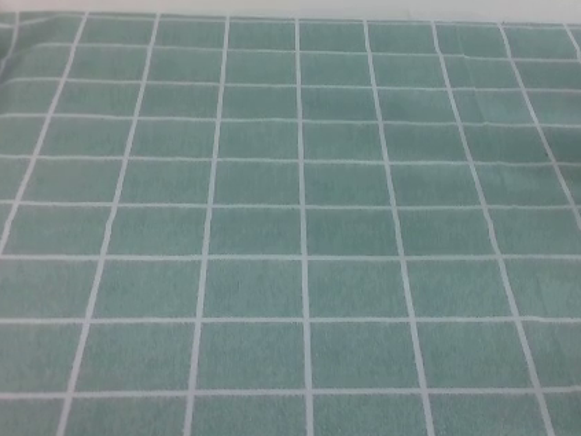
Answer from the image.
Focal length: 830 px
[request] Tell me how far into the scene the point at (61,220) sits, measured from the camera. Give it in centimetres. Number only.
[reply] 43.6
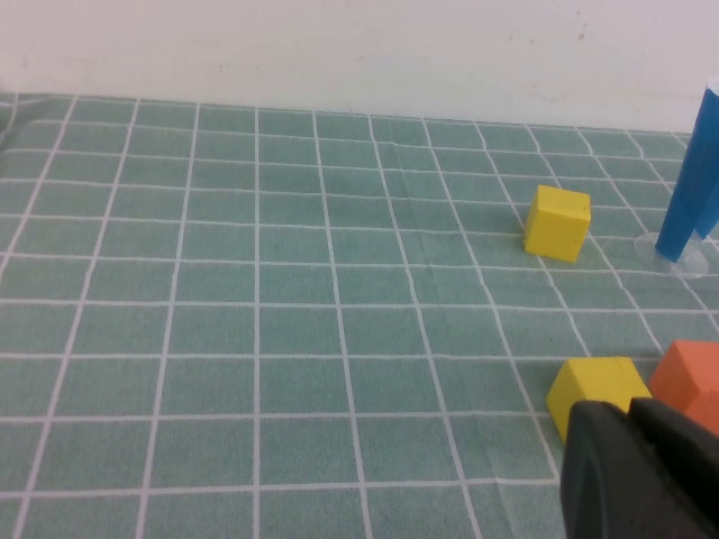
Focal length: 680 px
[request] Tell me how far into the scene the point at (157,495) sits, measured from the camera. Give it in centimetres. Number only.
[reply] 30.7
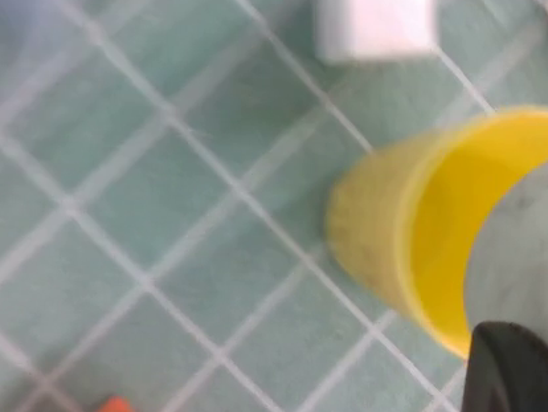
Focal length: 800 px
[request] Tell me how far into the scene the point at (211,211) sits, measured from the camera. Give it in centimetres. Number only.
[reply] 31.1
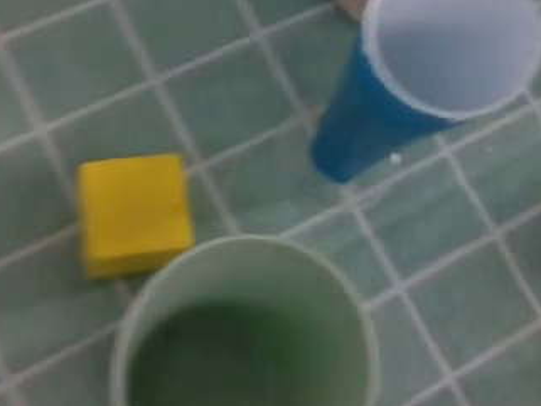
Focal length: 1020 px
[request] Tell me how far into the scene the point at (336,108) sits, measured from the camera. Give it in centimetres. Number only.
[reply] 36.2
